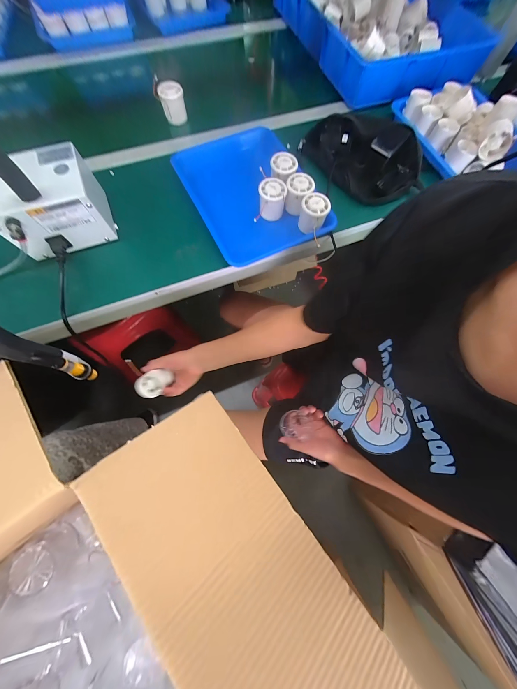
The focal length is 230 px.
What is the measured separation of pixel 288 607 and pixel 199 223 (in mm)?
614

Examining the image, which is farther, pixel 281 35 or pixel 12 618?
pixel 281 35

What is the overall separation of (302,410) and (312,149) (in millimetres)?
622

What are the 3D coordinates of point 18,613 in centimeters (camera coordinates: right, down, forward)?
(-33.2, 37.4, 33.2)

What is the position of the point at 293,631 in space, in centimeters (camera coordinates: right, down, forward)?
(3.8, 30.6, 24.7)

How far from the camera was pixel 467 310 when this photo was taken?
211 mm

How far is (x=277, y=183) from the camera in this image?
1.524 ft

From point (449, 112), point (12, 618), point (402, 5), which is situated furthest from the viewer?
point (402, 5)

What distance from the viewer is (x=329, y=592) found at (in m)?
0.27

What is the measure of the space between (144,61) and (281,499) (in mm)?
1296

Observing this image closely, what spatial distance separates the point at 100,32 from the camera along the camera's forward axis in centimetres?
72.2

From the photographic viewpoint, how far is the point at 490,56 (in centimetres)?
60.0

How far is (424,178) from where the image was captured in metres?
0.56

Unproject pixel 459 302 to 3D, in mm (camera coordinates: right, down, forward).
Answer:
(192, -40, 218)

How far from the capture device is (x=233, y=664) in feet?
0.73

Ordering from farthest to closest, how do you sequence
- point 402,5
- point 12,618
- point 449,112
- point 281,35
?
point 281,35 > point 402,5 > point 449,112 > point 12,618

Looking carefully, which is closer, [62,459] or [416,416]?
[416,416]

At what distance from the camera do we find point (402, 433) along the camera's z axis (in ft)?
1.08

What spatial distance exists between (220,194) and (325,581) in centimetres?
86.0

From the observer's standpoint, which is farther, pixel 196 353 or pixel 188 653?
pixel 196 353

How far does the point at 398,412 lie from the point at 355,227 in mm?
401

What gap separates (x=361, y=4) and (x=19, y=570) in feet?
4.60

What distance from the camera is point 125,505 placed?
26.0 centimetres
